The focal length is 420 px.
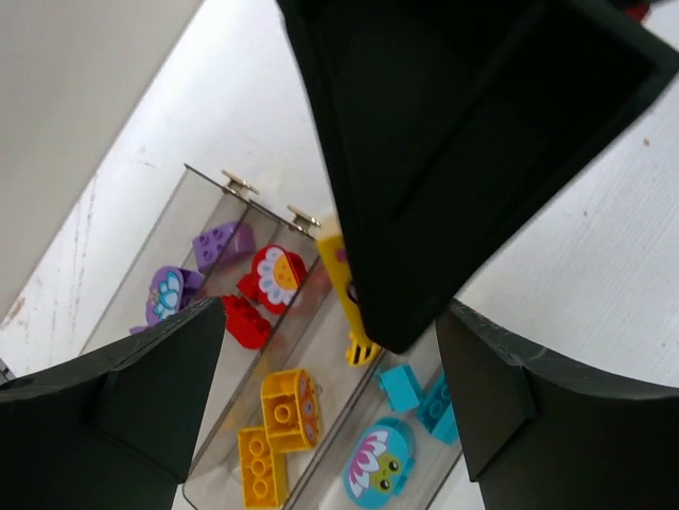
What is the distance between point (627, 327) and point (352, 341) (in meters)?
0.203

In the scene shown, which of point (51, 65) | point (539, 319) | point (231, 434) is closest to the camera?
point (539, 319)

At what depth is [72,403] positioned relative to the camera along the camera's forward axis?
7.0cm

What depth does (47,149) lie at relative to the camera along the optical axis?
441mm

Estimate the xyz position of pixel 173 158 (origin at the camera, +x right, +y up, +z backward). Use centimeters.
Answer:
(-18.9, 11.4, -46.3)

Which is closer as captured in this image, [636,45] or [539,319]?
[636,45]

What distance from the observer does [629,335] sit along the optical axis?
0.982 ft

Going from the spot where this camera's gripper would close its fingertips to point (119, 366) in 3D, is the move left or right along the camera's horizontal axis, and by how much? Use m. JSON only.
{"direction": "left", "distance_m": 0.041}

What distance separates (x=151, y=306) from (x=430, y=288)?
0.362 meters

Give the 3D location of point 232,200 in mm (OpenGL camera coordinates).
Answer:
(-113, 62, -427)

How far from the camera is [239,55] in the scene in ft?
1.507

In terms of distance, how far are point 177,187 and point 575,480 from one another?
0.459m

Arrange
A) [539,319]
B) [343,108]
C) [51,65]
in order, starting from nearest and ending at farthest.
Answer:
[343,108] < [539,319] < [51,65]

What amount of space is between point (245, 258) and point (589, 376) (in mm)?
360

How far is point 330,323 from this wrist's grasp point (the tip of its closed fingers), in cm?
22.4

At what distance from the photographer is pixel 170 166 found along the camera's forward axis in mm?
463

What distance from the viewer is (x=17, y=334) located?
494mm

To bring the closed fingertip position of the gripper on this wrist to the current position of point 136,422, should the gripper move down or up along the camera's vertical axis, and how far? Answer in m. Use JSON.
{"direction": "down", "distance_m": 0.019}

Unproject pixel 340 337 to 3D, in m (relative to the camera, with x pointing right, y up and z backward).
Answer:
(-0.002, -0.067, -0.365)

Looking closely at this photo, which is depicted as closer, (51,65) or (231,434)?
(231,434)

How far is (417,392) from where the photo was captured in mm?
314

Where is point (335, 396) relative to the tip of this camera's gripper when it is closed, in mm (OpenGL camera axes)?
(0, -101, -208)

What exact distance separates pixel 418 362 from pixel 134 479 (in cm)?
27.6

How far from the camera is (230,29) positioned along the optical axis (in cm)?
47.0

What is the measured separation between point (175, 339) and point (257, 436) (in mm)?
271

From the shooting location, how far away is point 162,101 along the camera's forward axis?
19.02 inches

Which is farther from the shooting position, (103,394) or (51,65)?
(51,65)
